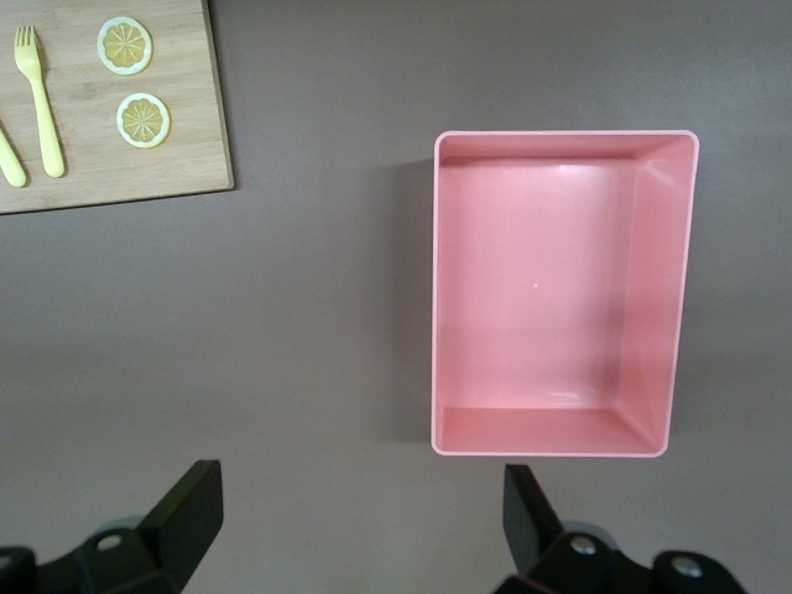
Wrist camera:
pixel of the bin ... x=557, y=284
